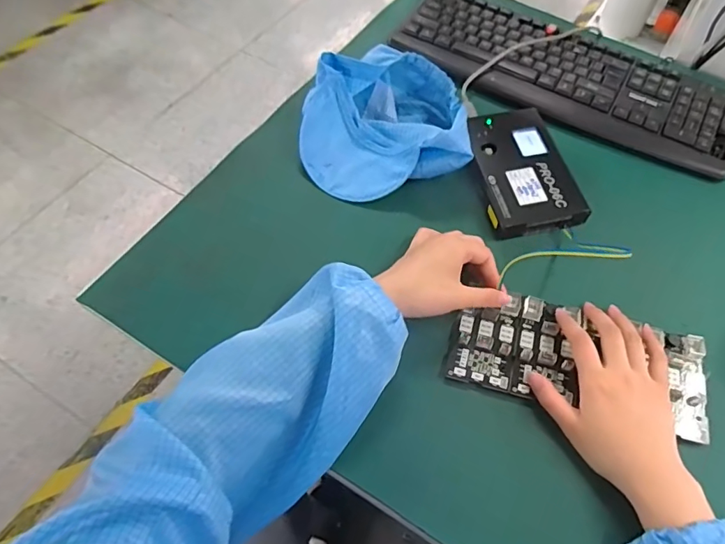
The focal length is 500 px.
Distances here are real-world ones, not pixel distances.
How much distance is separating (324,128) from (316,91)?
0.042m

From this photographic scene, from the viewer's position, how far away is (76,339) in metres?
1.244

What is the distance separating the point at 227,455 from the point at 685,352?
400mm

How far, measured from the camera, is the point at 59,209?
55.61 inches

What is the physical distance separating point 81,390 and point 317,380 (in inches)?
39.88

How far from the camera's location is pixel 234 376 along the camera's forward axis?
383mm

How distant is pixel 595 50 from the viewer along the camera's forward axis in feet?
1.970

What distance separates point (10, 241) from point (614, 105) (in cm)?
144.5

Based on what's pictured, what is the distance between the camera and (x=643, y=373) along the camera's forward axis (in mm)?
390

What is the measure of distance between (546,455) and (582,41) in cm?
51.2

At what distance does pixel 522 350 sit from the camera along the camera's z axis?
1.428 feet

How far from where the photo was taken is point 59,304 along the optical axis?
127.2cm

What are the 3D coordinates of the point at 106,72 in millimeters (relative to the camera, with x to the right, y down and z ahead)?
(-800, -629, 1664)

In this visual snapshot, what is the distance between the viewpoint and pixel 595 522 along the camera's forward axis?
364 millimetres

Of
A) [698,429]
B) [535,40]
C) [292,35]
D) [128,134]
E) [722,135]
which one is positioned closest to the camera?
[698,429]

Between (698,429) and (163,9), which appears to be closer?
(698,429)

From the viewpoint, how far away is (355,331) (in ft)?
1.246

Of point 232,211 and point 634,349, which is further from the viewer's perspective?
point 232,211

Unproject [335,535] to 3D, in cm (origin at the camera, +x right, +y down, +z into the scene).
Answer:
(-5.0, 53.2, 101.1)

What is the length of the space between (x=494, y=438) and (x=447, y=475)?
5.0cm

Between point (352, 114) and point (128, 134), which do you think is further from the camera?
point (128, 134)

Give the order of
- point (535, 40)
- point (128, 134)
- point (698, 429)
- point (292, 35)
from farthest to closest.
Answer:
point (292, 35)
point (128, 134)
point (535, 40)
point (698, 429)

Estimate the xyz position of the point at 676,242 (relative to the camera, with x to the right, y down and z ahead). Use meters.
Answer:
(0.340, -0.032, 0.503)
